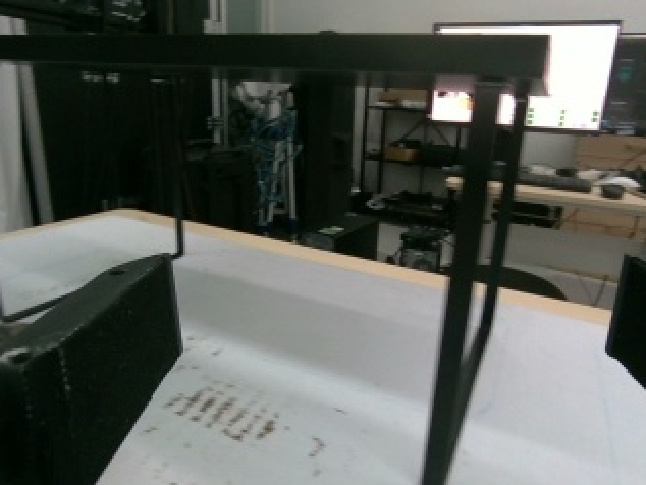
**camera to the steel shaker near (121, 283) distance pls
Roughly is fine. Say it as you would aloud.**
Not visible.

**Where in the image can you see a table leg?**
(455, 294)

